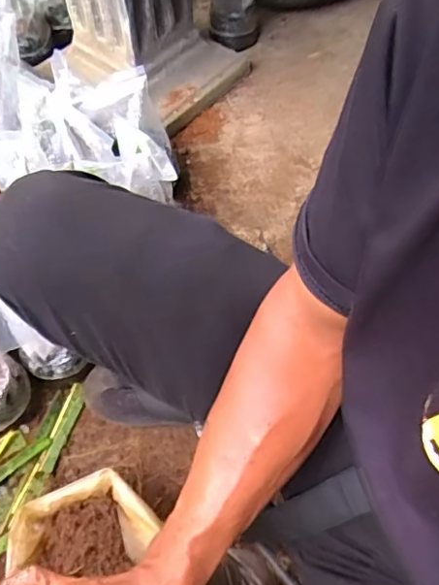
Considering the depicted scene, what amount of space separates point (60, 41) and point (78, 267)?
2.725 ft

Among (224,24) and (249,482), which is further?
(224,24)

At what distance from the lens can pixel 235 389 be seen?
39.3 centimetres

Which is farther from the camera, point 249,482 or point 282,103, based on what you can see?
point 282,103

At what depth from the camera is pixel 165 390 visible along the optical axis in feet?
1.427

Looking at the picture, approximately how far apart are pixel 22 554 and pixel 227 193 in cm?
59.8

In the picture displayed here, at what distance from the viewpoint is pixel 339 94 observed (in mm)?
1036

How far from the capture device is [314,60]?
1098mm

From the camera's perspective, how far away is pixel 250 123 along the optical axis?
997 mm

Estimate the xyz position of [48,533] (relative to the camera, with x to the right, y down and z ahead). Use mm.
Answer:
(-189, 265, 600)

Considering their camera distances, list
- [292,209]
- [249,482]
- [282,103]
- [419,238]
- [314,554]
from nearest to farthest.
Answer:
[419,238] < [249,482] < [314,554] < [292,209] < [282,103]

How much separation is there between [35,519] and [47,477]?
0.070m

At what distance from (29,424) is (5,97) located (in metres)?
0.489

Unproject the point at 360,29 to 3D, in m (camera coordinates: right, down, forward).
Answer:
(0.302, -0.563, 1.151)

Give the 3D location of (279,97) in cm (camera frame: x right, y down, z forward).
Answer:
(11.5, -37.5, 103.4)

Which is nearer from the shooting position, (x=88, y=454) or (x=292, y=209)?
(x=88, y=454)

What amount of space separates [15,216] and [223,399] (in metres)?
0.200

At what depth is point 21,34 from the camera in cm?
96.3

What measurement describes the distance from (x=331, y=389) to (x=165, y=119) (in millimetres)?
690

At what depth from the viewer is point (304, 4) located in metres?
1.162

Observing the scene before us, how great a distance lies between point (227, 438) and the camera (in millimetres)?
389

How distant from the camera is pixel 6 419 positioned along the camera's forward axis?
0.659 m

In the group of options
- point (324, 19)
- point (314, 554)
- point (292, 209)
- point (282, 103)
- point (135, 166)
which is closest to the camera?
point (314, 554)
